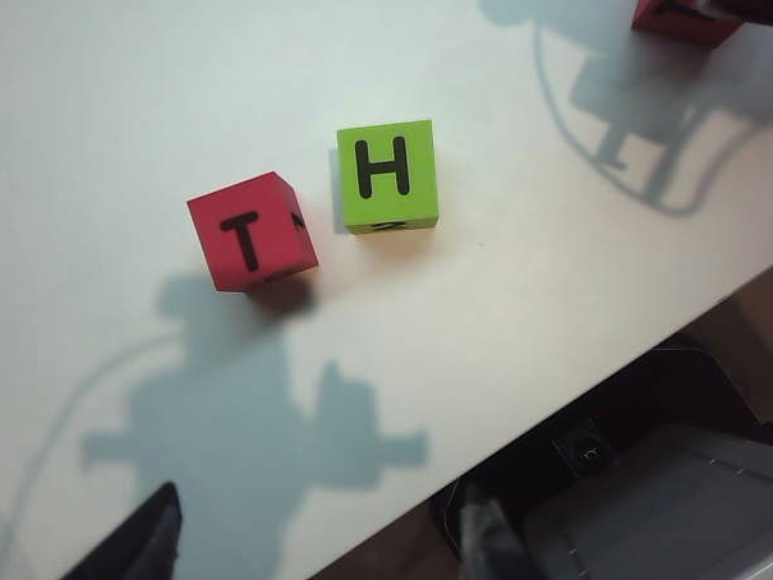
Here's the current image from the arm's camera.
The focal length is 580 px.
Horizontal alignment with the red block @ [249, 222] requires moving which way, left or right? Left for the red block @ [249, 222].
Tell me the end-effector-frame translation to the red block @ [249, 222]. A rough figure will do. Move the gripper 2 in to the left, 2 in down and 9 in forward.
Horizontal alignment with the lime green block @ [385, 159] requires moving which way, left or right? Right for the lime green block @ [385, 159].
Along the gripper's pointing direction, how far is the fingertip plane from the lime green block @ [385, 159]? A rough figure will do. About 9 in.
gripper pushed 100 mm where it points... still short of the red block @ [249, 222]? yes
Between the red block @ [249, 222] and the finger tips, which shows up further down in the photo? In the photo, the finger tips appear further down.
